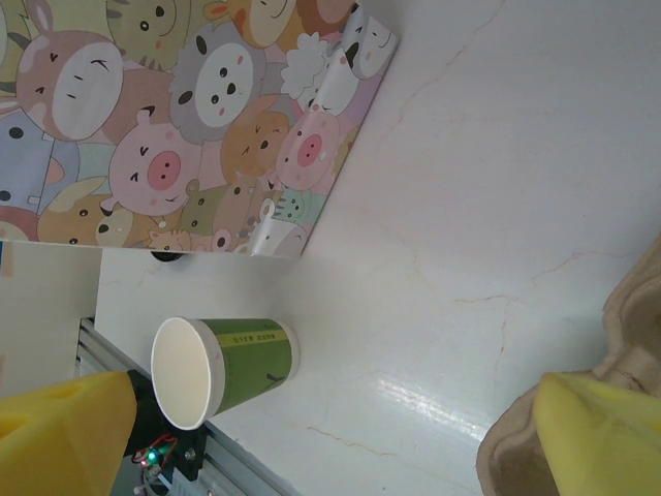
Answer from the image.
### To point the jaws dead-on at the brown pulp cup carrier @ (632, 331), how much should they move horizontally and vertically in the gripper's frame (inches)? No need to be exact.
6 in to the right / 2 in down.

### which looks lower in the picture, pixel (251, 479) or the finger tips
Pixel (251, 479).

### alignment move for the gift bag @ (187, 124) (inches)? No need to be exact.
3 in to the left / 1 in up.

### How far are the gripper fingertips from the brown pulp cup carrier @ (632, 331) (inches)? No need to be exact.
7 in.

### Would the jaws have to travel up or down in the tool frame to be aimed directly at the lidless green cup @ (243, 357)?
Down.

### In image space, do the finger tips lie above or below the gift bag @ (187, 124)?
Below.

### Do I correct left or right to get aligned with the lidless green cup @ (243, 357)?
Left.

